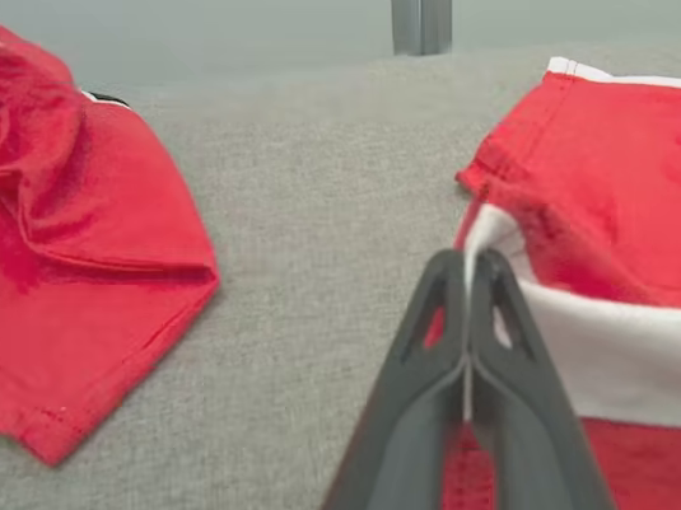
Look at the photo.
(1) Which is further off, the point at (326, 192) or the point at (266, 41)? Use a full sentence.
Solution: Ranking the point at (326, 192) and the point at (266, 41) by depth, the farther comes out as the point at (266, 41).
(2) Which has the larger depth value, the point at (303, 78) or the point at (556, 426)? Use a full sentence.
Solution: Between the point at (303, 78) and the point at (556, 426), the object deeper in the scene is the point at (303, 78).
(3) Is the distance from the camera to the point at (166, 427) smaller than the distance from the camera to the point at (73, 289)?
Solution: Yes
(4) Depth to the point at (439, 228), please. Report lengths in centimetres. Round it. Use a full sentence.
Solution: Seen from the camera, the point at (439, 228) lies at a depth of 25 cm.
(5) How far is it from the point at (326, 192) over to the point at (303, 78) in centimetres? Round it. Use a full sentence.
Solution: The direct distance between the point at (326, 192) and the point at (303, 78) works out to 14 cm.
(6) How far apart, point to point, are the point at (73, 289) and the point at (439, 228) in centimetres? Round it. Use a full sentence.
Solution: The real-world distance between the point at (73, 289) and the point at (439, 228) is approximately 14 cm.
